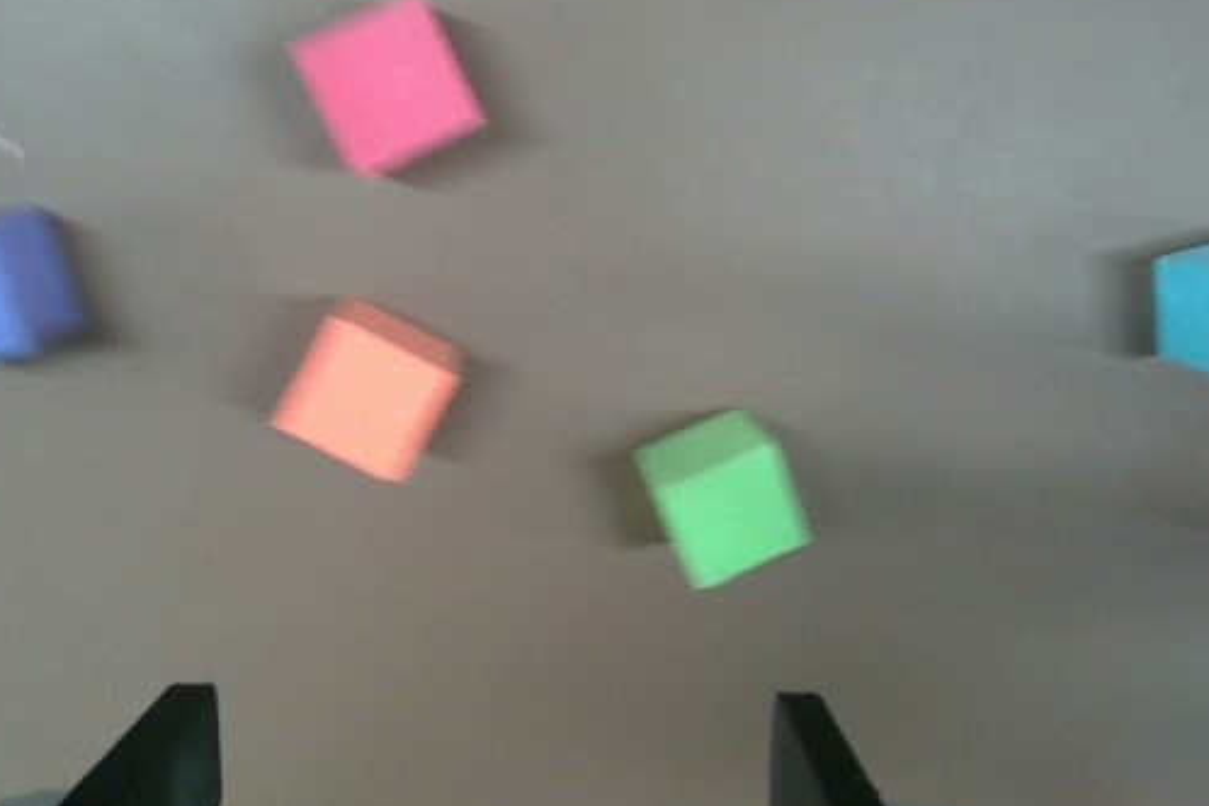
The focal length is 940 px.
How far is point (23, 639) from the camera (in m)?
0.510
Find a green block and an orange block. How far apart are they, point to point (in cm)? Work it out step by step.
Green block: at (719, 479), depth ≈ 45.7 cm
Orange block: at (372, 384), depth ≈ 42.7 cm
Difference across the image ≈ 16.9 cm
Depth difference = 45.7 - 42.7 = 3.0 cm
Total distance = sqrt(difference across the image^2 + depth difference^2) = sqrt(16.9^2 + 3.0^2) = 17.2 cm
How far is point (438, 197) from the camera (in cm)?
46.9
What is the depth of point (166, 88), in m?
0.445
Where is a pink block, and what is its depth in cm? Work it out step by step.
Pixel: (394, 98)
Edge pixels: (353, 15), (421, 154)
Span in pixels = sqrt((421 - 353)^2 + (154 - 15)^2) = 155 px
Real span ≈ 6.2 cm
Distance from the camera = focal length * real span / span in pixels = 940 * 6.2 / 155 = 37.6 cm
